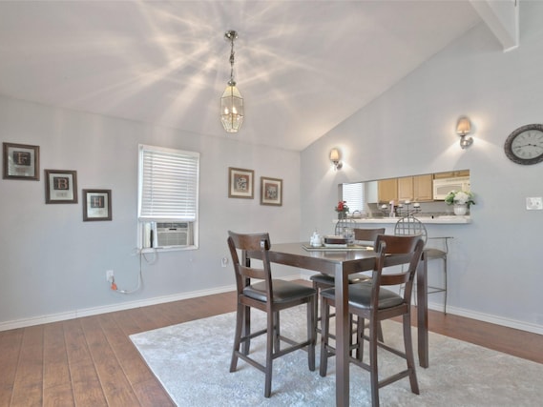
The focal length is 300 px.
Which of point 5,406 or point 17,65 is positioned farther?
point 17,65

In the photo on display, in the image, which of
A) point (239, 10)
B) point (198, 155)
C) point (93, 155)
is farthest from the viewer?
point (198, 155)

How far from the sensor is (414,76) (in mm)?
3809

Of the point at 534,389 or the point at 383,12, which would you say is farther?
the point at 383,12

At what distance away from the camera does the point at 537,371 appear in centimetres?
213

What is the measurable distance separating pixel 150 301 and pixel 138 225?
957 mm

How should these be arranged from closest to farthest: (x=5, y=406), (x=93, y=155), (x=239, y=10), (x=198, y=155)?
(x=5, y=406), (x=239, y=10), (x=93, y=155), (x=198, y=155)

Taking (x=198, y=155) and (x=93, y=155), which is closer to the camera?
(x=93, y=155)

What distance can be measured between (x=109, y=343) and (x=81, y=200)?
158cm

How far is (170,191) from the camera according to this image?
388cm

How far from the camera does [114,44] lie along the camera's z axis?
2.57 meters

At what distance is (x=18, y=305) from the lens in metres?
2.92

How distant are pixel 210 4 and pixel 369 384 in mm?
3032

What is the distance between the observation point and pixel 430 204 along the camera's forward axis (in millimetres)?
5144

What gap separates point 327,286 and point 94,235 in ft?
8.62

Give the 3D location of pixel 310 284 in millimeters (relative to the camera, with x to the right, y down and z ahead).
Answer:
(609, 1267, 4688)

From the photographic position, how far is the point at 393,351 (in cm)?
193

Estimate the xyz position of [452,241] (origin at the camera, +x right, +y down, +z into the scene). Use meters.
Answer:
(2.08, 0.44, 3.46)

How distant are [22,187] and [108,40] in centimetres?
170

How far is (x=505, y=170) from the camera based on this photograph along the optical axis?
10.1 feet

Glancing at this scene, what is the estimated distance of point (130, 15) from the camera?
7.71 feet

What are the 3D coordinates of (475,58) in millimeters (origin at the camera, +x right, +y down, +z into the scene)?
(2229, -1583, 3299)

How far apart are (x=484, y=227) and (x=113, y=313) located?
418cm
